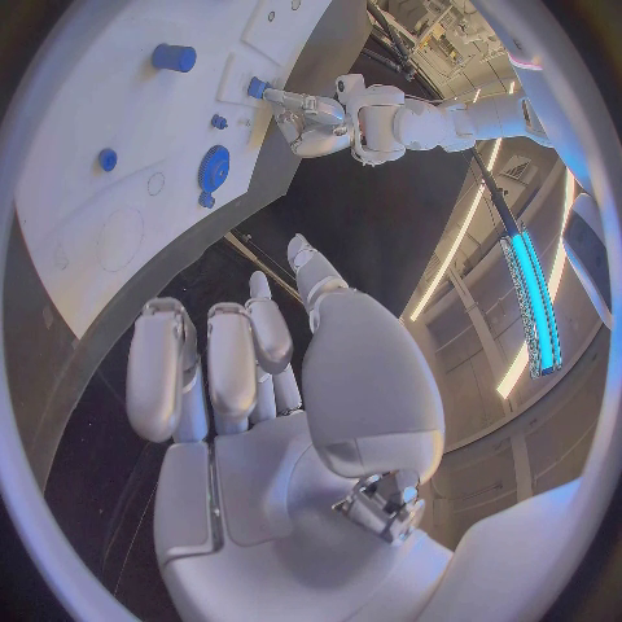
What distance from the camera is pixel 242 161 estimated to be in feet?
0.930

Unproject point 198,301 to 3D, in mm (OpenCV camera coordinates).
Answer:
(-453, -31, 673)

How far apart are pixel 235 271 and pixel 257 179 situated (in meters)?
0.476

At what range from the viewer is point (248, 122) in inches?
8.48

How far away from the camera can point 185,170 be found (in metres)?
0.167

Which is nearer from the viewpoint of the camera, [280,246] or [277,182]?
[277,182]

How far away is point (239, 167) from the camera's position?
0.935ft

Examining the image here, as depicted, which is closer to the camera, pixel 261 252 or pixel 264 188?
pixel 264 188

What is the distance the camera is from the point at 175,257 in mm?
252

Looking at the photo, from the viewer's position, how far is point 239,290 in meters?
0.802

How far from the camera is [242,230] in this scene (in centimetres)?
94.2

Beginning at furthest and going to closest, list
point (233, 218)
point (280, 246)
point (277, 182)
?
point (280, 246) → point (277, 182) → point (233, 218)

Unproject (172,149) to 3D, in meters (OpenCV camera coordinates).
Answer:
(-0.145, -0.142, 0.129)

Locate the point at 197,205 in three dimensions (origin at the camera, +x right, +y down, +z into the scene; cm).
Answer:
(-17.3, -13.6, 23.4)

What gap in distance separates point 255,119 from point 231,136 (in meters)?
0.061

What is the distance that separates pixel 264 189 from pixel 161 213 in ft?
1.264

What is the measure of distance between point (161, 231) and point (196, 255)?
14.3 cm

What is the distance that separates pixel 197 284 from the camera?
2.235 ft

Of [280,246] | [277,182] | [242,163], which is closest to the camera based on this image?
[242,163]

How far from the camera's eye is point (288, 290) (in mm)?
942

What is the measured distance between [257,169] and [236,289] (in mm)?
523

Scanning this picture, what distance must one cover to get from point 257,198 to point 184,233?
292 mm

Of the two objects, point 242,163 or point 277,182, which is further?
point 277,182
